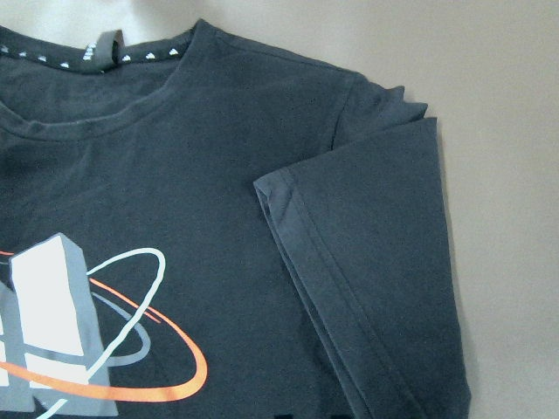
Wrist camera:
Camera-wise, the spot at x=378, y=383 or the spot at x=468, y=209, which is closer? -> The spot at x=378, y=383.
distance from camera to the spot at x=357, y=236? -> 27.7cm.
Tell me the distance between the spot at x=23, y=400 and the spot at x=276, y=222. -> 18.8cm.
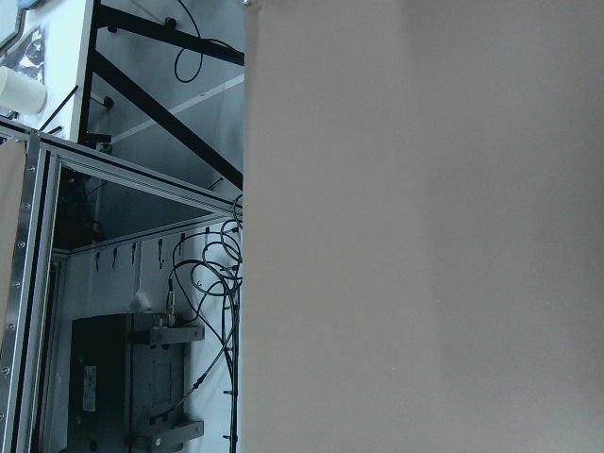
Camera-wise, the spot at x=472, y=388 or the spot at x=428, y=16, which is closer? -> The spot at x=472, y=388.
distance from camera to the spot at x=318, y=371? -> 34.4cm.
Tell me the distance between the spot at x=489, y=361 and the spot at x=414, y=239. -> 9.7cm.
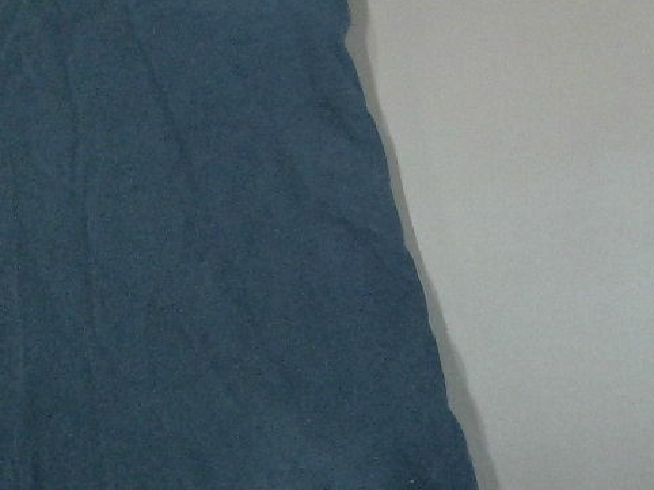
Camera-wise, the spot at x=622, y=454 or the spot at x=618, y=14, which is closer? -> The spot at x=622, y=454.
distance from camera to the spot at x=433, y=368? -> 22.4cm.
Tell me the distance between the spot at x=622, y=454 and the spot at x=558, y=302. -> 5.6cm.
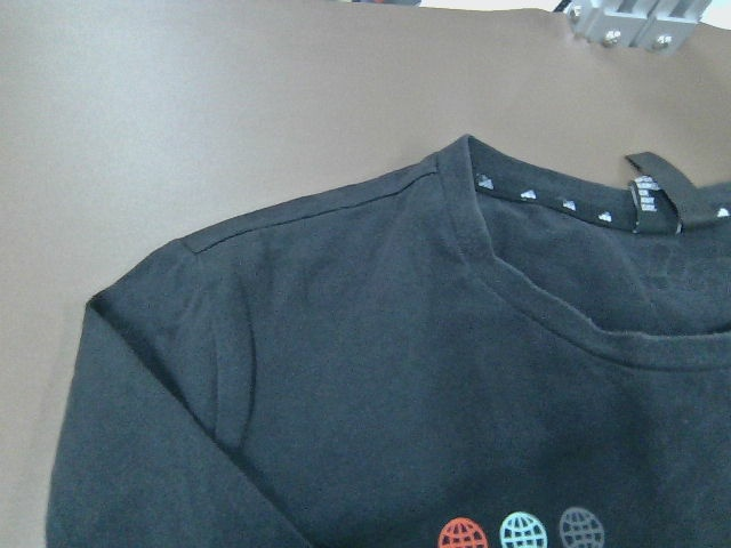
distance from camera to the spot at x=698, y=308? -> 24.0cm.
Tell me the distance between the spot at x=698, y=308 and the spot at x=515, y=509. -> 12.8cm.
